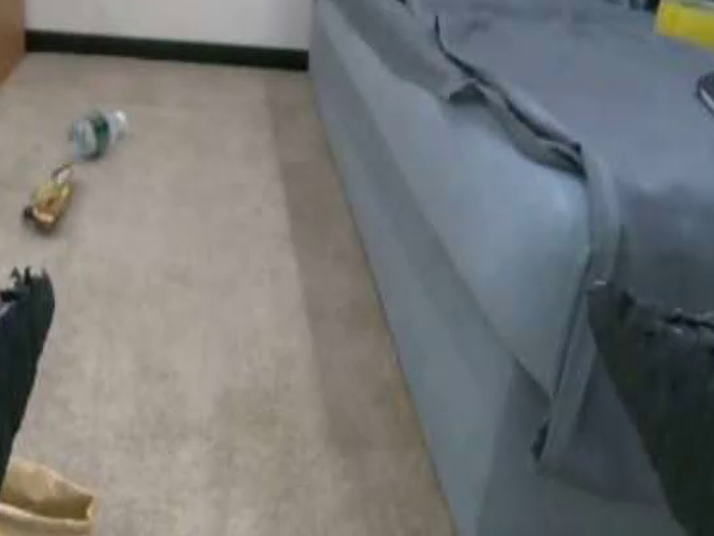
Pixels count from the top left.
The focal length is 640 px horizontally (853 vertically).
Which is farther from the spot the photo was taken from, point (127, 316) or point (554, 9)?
point (554, 9)
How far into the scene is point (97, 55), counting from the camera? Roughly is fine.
approximately 69 inches
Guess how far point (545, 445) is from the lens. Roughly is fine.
approximately 19 inches
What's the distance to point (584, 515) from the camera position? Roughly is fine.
approximately 24 inches
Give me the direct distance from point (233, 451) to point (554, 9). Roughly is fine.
approximately 27 inches
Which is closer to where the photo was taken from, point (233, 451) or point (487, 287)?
point (487, 287)
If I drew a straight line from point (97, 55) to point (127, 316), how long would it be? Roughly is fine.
approximately 45 inches
